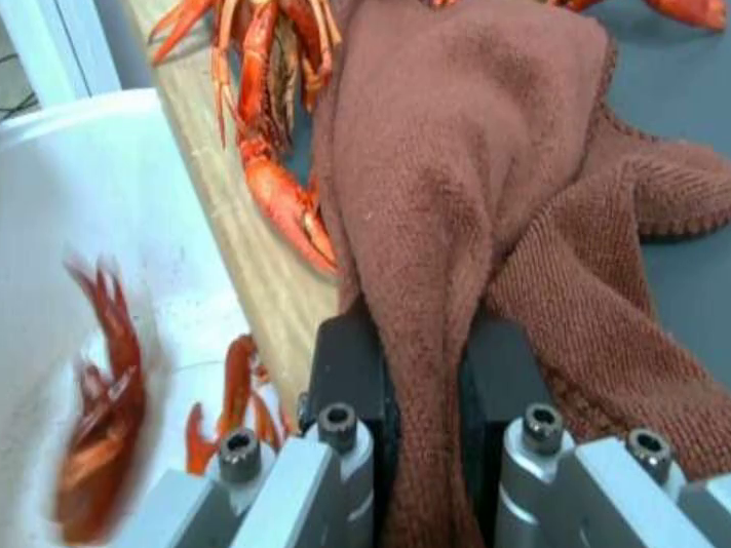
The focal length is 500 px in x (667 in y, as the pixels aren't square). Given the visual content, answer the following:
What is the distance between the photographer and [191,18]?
20.9cm

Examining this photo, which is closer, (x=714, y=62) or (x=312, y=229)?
(x=312, y=229)

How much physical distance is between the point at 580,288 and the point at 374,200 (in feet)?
0.182

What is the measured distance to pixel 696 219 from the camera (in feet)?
0.514

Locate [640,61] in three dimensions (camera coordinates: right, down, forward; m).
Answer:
(0.114, -0.066, 0.208)

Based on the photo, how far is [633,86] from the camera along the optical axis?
0.201 meters

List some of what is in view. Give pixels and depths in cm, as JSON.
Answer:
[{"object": "towel", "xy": [483, 178], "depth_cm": 12.2}]

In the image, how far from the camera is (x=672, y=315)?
0.153 metres

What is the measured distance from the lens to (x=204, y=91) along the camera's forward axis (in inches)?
7.64

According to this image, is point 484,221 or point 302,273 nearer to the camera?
point 484,221

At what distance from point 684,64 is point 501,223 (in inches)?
5.13

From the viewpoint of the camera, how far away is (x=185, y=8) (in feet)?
0.690

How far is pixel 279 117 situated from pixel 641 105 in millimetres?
139

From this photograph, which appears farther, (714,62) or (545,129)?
(714,62)

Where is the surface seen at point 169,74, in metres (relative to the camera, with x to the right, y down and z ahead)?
(-0.078, -0.060, 0.203)

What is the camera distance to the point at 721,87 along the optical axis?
0.641 ft

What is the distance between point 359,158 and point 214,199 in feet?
0.207

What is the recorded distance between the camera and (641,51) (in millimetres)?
211
